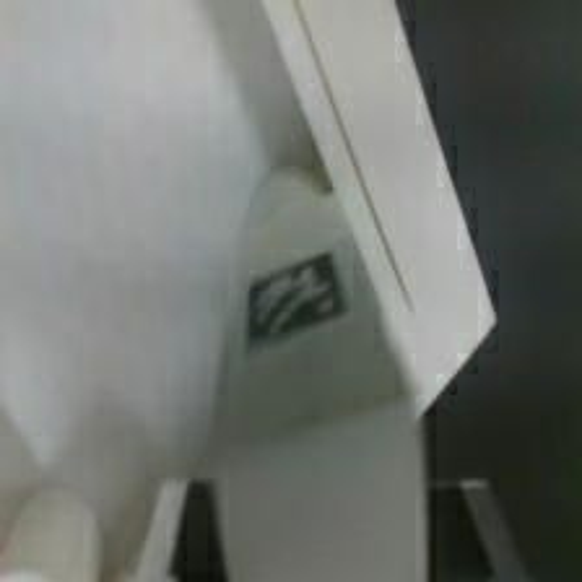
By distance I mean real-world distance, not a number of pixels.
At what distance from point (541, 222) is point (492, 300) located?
0.024m

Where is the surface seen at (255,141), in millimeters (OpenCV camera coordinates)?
(-13, -27, 138)

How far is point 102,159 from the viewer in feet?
0.440

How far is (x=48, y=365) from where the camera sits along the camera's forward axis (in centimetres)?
14.6

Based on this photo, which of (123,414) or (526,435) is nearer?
(123,414)

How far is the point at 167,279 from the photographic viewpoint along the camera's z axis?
0.472ft

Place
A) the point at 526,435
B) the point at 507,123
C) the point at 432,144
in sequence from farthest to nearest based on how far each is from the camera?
the point at 526,435, the point at 507,123, the point at 432,144

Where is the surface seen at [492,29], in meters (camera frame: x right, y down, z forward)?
(0.067, -0.049, 0.139)

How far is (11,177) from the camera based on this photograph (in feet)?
0.435

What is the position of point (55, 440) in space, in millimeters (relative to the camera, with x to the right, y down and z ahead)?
(-88, 32, 151)

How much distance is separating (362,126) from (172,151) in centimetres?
6.3

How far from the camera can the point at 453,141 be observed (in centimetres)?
14.6

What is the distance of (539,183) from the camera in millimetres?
153

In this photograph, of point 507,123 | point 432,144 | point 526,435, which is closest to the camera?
point 432,144

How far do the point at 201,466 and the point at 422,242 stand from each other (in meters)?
0.094

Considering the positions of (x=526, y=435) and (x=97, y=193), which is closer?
(x=97, y=193)

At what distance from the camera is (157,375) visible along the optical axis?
0.492ft

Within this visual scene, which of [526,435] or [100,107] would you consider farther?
[526,435]

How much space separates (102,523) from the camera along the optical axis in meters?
0.158

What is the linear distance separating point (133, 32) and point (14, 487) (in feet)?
0.345

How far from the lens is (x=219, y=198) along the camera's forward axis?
0.140 m

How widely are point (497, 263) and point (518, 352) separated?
2.5cm

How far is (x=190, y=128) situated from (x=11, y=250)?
0.211 feet
